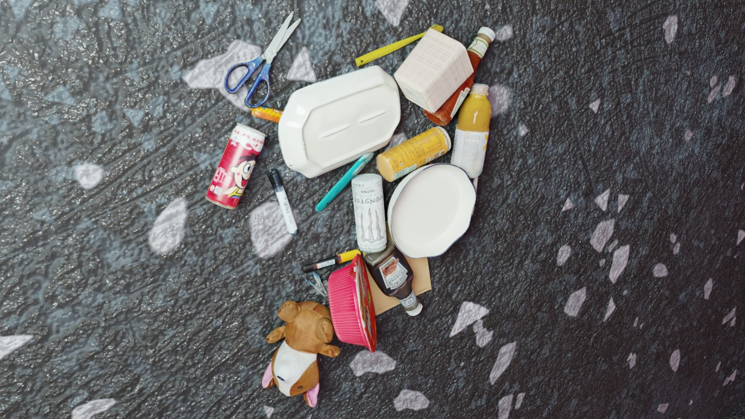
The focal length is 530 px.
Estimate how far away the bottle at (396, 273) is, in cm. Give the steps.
Opposite edges: (378, 251), (417, 315)
Actual size ~ 15.7 cm
Size in the image = sqrt((417 - 378)**2 + (315 - 251)**2) = 75 px
Distance from the camera = focal length * actual size / size in the image = 530 * 15.7 / 75 = 110.9 cm
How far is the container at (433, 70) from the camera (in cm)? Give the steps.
Opposite edges: (457, 40), (411, 101)
Actual size ~ 14.0 cm
Size in the image = sqrt((457 - 411)**2 + (101 - 40)**2) = 76 px
Distance from the camera = focal length * actual size / size in the image = 530 * 14.0 / 76 = 97.6 cm
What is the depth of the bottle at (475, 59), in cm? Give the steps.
Opposite edges: (494, 32), (433, 121)
Actual size ~ 21.2 cm
Size in the image = sqrt((494 - 433)**2 + (121 - 32)**2) = 108 px
Distance from the camera = focal length * actual size / size in the image = 530 * 21.2 / 108 = 104.0 cm
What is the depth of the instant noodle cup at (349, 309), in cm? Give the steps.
Opposite edges: (355, 255), (373, 352)
Actual size ~ 19.0 cm
Size in the image = sqrt((373 - 355)**2 + (352 - 255)**2) = 99 px
Distance from the camera = focal length * actual size / size in the image = 530 * 19.0 / 99 = 101.7 cm
